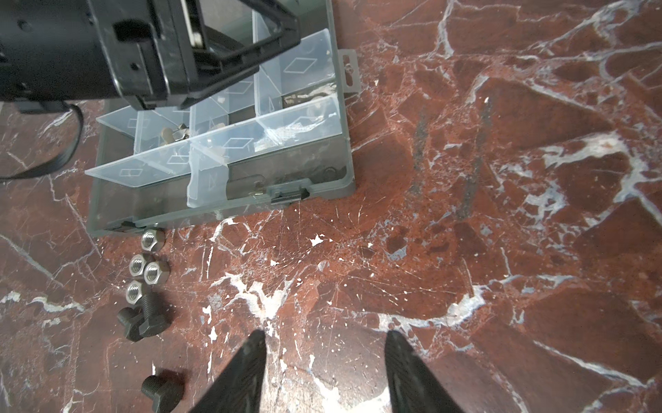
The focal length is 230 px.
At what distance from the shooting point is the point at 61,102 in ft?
0.40

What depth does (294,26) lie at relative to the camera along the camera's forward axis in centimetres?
14.9

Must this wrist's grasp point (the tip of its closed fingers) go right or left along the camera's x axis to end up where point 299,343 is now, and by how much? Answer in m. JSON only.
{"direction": "left", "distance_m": 0.020}

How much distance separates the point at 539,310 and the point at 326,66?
0.872ft

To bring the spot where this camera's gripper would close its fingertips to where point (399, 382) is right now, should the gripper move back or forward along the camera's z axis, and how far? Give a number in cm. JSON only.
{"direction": "back", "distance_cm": 1.7}

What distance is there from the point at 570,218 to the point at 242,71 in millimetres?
248

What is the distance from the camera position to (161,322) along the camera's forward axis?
24.6 centimetres

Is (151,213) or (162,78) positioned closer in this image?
(162,78)

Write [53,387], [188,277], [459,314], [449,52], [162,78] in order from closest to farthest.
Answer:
[162,78] < [459,314] < [449,52] < [188,277] < [53,387]

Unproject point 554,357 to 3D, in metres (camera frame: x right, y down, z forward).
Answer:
(0.162, 0.097, 0.162)

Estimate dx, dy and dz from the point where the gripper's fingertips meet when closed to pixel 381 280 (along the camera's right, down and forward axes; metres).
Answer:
(0.053, 0.009, 0.110)

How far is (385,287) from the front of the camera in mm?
203

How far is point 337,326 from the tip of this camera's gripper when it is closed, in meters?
0.12

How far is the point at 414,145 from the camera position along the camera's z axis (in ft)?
0.72

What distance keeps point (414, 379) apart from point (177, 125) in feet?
1.15

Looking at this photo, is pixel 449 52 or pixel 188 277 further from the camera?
pixel 188 277

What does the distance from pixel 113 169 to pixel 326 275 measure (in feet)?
0.85

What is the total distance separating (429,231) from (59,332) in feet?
1.55

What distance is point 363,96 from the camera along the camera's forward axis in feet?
0.81

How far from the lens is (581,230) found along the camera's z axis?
0.563ft

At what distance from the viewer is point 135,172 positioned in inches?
10.87

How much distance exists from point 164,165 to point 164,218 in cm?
7.0

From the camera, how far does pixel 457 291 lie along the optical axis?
0.19 metres

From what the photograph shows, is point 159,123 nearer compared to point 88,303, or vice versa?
point 159,123

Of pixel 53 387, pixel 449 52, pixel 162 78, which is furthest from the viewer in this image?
pixel 53 387

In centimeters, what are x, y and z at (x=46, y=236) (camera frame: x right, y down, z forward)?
(-42.4, 4.1, 35.8)

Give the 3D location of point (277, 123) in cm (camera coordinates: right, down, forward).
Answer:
(-4.1, -7.2, 21.2)
